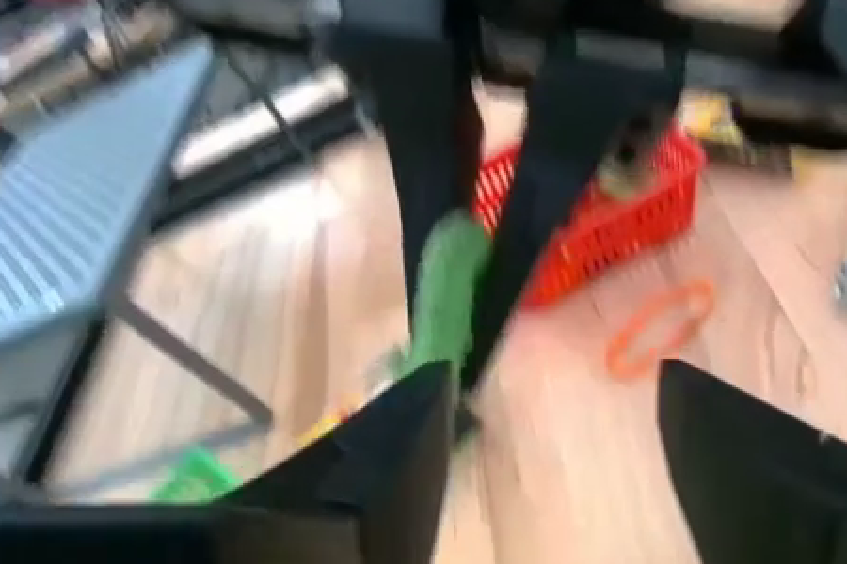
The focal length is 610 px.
[request] Looking at the image, is the green tray at (204, 480) situated on the gripper's left or right?
Options: left | right
[reply] left
[request] Depth reading at the green tray at (204, 480)?
Options: 36.1cm | 126.5cm | 19.3cm | 67.6cm
[reply] 36.1cm
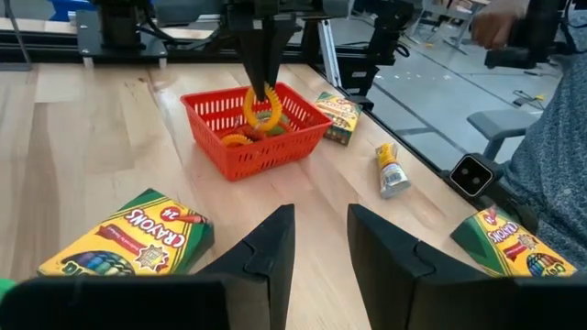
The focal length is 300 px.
[request] Looking at the image, is the crayon box at (508, 251) situated on the gripper's left or right?
Options: left | right
[reply] right
[request] Depth reading at the crayon box at (508, 251)?
Options: 19.4cm | 47.6cm | 30.4cm
[reply] 30.4cm
